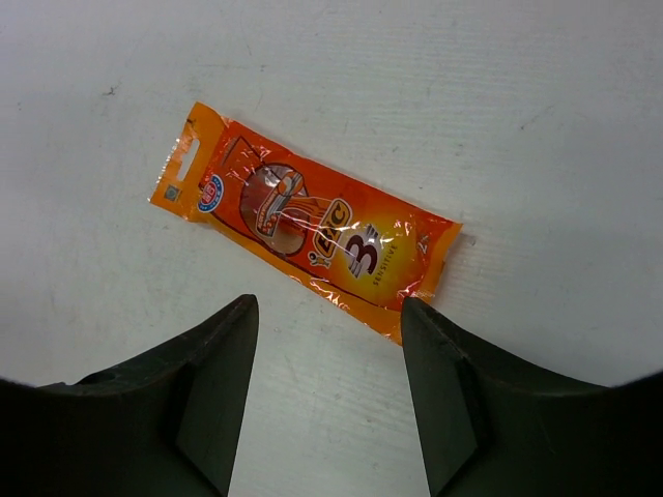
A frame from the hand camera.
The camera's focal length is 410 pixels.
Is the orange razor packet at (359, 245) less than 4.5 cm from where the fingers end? No
